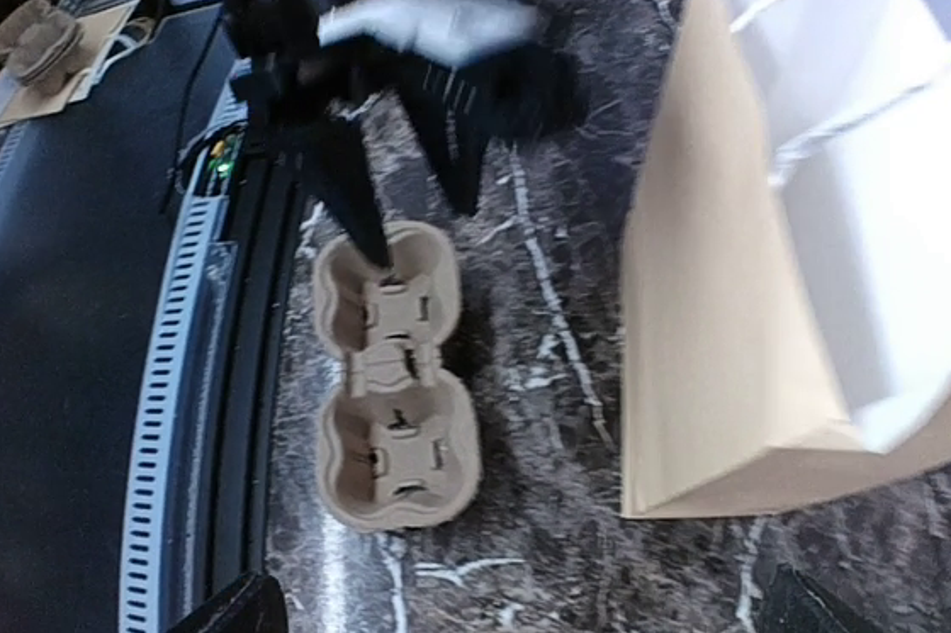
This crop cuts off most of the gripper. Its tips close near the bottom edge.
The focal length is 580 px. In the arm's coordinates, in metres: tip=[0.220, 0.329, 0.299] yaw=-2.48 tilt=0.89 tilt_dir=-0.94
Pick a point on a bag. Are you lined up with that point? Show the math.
Bag: pixel (844, 318)
Spot straight below the gripper: (510, 586)
Error right in the image ≈ 0.174 m
Error up in the image ≈ 0.124 m
Image right, in the arm's axes = (cos(yaw), sin(yaw)) = (cos(-2.48), sin(-2.48)) = (-0.789, -0.614)
Image up, in the arm's axes = (-sin(yaw), cos(yaw)) = (0.614, -0.789)
Move = error right · image right + error up · image up = 0.174 · (-0.789, -0.614) + 0.124 · (0.614, -0.789) = (-0.061, -0.205) m
Goal = tip + move = (0.220, 0.329) + (-0.061, -0.205) = (0.159, 0.124) m
Distance to move = √((-0.061)² + (-0.205)²) = 0.214 m
Lined up (within 0.02 m)? 0.214 ≥ 0.02, so no
